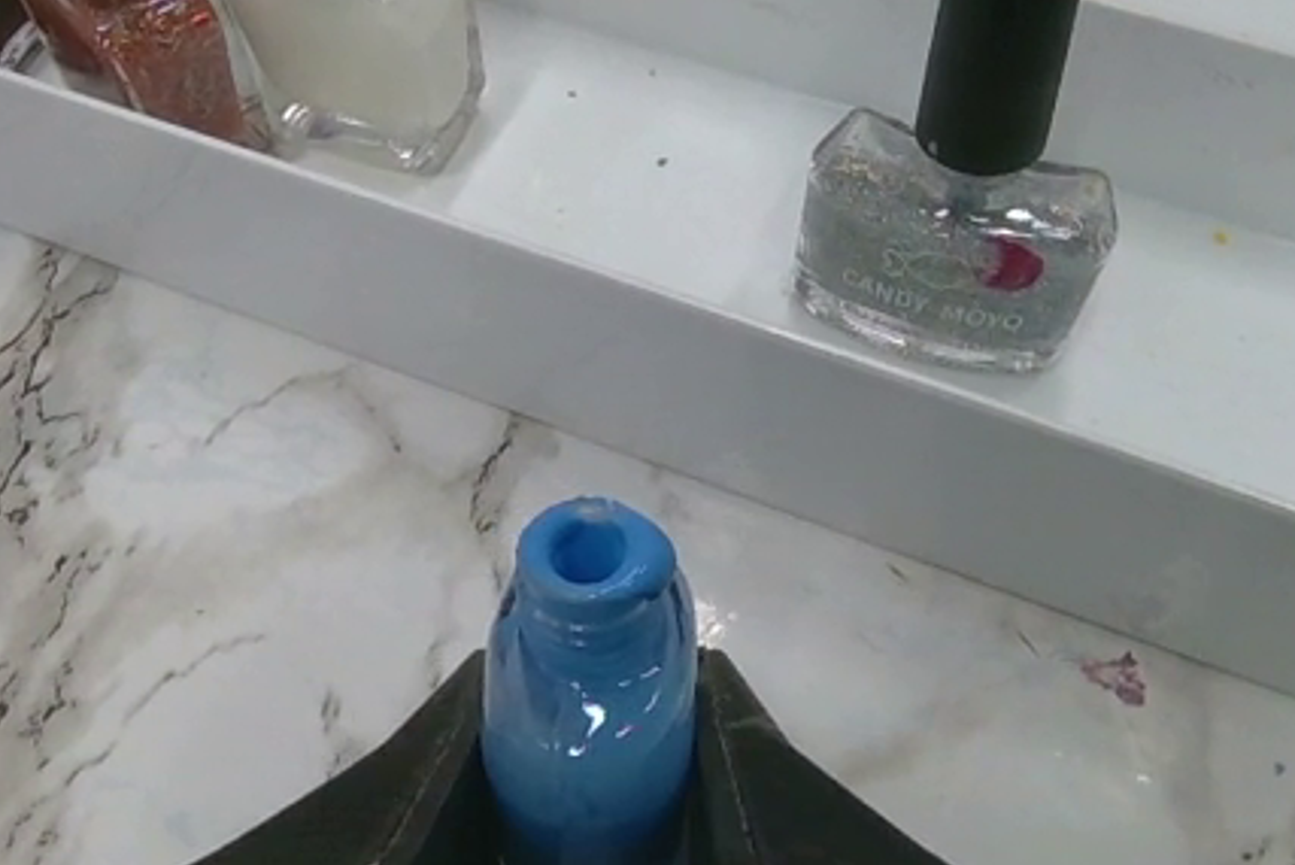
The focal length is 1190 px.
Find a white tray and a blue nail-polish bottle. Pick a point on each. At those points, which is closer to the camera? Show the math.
White tray: pixel (1272, 465), depth ≈ 17.0 cm
Blue nail-polish bottle: pixel (592, 647), depth ≈ 10.1 cm
Depths: 10.1 < 17.0
Closer to the camera: blue nail-polish bottle
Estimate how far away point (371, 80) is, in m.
0.180
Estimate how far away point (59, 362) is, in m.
0.179
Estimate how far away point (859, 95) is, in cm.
20.0
